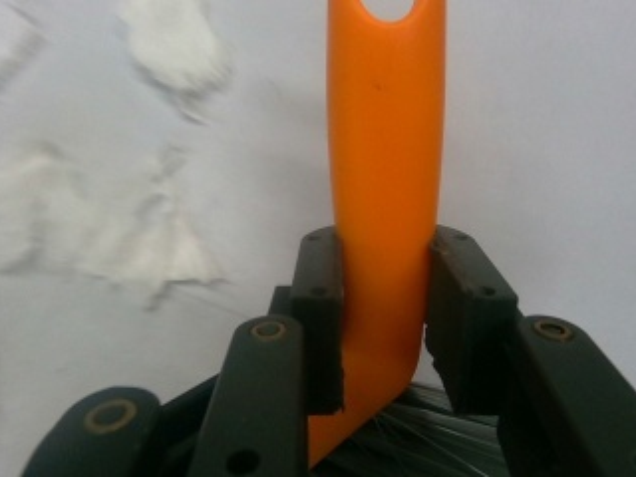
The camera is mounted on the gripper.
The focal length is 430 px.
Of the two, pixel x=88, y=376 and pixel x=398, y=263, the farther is pixel x=88, y=376.
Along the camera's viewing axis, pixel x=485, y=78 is 0.16 metres out.
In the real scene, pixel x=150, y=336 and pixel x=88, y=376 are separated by 0.03 metres, point to point.
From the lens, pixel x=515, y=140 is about 0.15 metres away.
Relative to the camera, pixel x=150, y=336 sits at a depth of 0.16 metres.
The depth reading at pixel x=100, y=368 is 0.16 metres.
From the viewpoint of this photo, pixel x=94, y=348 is 0.16 metres away.
